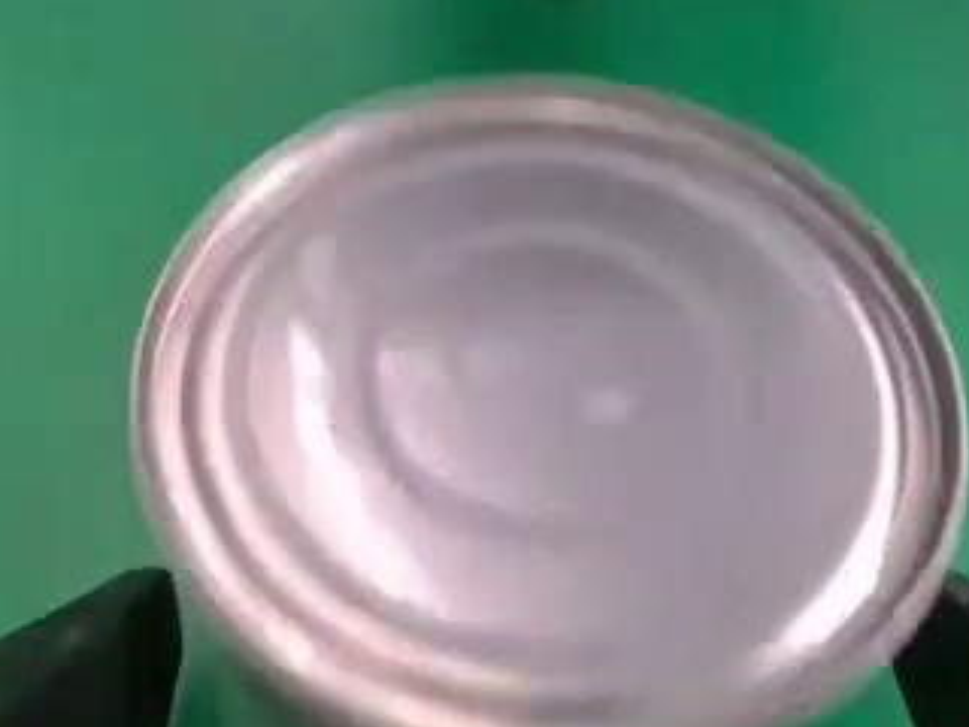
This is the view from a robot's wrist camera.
### What is the distance that the fingertips are from the silver tin near (x=549, y=401) in cm? Just the number.
2.7

